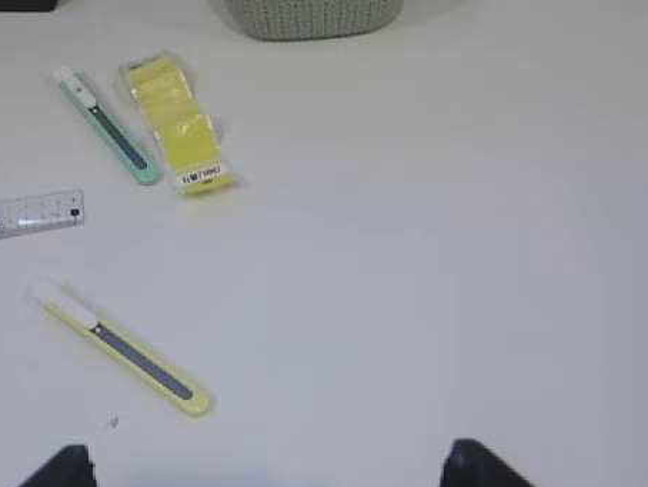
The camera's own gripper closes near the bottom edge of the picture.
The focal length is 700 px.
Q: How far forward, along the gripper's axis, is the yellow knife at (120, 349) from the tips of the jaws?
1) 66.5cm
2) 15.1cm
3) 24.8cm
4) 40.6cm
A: 3
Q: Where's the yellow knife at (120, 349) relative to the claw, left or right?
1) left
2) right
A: 1
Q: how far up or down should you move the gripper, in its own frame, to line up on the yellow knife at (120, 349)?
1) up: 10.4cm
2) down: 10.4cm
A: 2
